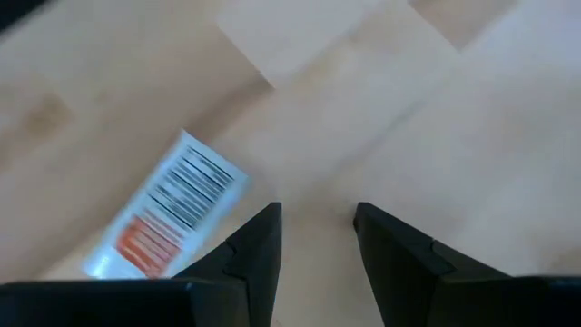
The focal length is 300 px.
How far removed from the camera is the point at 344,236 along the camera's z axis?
0.10 meters

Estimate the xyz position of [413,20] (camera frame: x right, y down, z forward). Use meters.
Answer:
(0.042, -0.051, 0.103)

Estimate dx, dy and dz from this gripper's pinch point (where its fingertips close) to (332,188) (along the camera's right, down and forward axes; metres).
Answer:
(0.002, -0.010, -0.009)

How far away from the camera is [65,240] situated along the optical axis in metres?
0.10

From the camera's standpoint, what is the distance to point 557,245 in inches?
3.94

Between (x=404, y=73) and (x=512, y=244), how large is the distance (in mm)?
70

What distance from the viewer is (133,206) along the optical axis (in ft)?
0.32

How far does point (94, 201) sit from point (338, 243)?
3.27 inches

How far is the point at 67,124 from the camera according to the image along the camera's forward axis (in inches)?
3.90

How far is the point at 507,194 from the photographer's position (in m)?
0.10

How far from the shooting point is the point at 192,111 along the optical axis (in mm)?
102

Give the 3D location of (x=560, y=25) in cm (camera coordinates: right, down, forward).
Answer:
(9.7, -5.1, 10.8)

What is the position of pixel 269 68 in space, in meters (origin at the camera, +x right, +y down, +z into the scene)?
(-0.009, -0.033, 0.102)

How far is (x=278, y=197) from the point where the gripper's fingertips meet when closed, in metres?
0.02

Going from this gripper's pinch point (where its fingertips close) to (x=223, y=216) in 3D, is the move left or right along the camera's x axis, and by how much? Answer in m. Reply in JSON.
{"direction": "left", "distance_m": 0.035}

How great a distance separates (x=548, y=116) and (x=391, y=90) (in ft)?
0.19

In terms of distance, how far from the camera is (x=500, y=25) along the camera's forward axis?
0.344 ft

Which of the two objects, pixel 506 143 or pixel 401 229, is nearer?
pixel 401 229

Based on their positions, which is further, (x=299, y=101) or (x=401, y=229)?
(x=299, y=101)

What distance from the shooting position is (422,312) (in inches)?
2.46

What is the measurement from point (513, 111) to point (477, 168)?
0.083 feet

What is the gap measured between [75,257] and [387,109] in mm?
116

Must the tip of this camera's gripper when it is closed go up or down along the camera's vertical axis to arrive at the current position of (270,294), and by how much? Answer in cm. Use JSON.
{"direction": "down", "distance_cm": 1.8}

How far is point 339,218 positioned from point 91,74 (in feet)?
0.32
